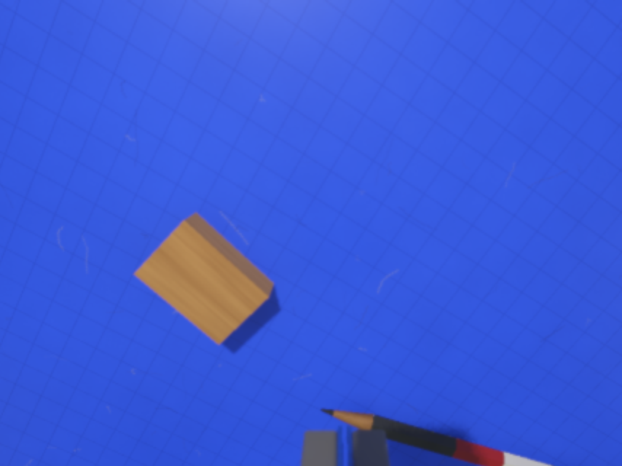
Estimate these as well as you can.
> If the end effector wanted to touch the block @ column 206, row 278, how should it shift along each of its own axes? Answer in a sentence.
For the tool tip to get to the block @ column 206, row 278, move it 2.0 inches left, 0.8 inches up and 2.5 inches forward.
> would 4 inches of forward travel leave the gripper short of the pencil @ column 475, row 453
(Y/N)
N
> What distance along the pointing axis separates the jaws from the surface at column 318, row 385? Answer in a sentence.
The forward distance from the fingertips along the gripper's axis to the surface at column 318, row 385 is 3.1 inches.
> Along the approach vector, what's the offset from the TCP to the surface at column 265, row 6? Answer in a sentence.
In the pointing direction, the distance still to close between the jaws and the surface at column 265, row 6 is 3.2 inches.
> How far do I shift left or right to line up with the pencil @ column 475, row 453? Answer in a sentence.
The side offset from the fingertips to the pencil @ column 475, row 453 works out to 2.3 inches right.
